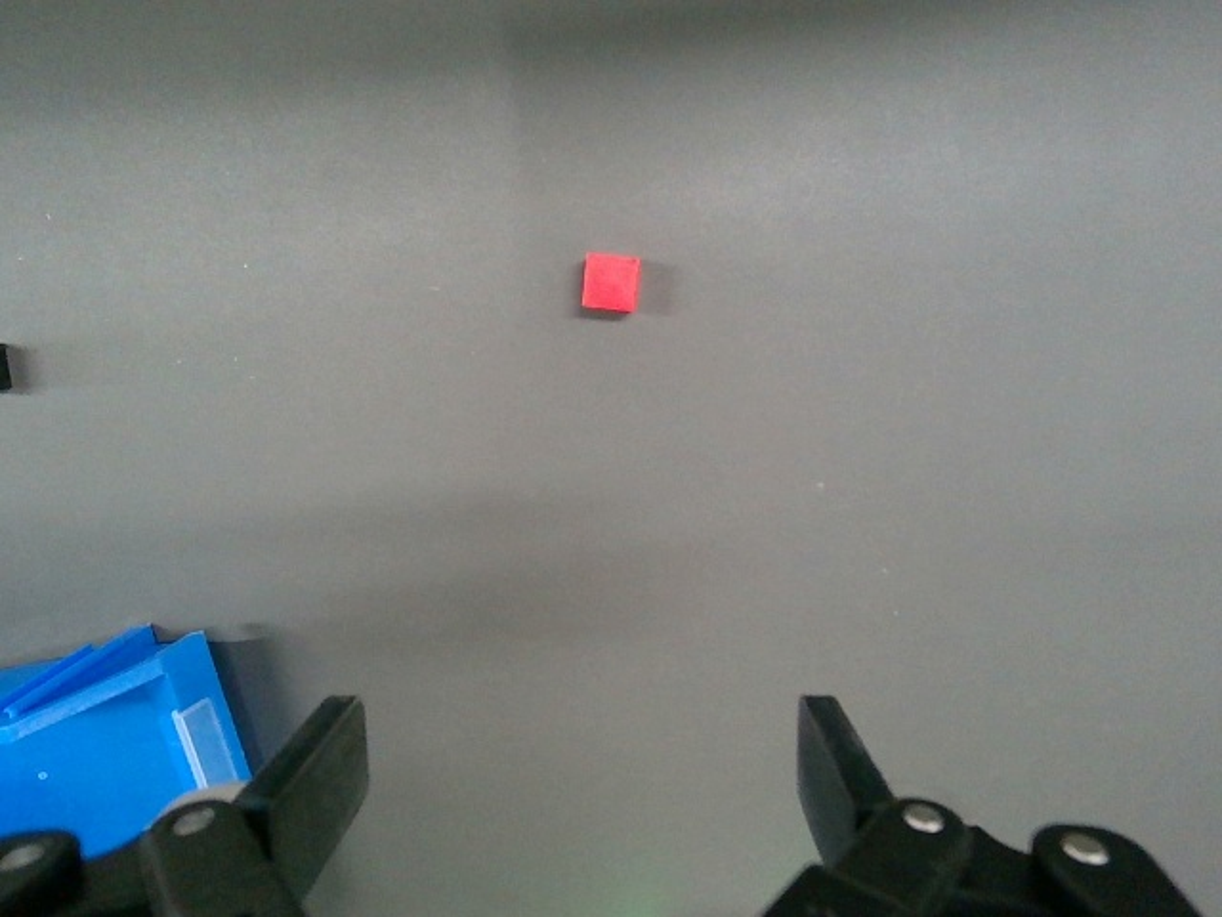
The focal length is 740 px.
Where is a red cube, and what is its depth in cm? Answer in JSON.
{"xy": [613, 276], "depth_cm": 49.6}
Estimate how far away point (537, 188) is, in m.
0.514
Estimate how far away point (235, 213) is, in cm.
52.5
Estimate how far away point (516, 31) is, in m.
0.490
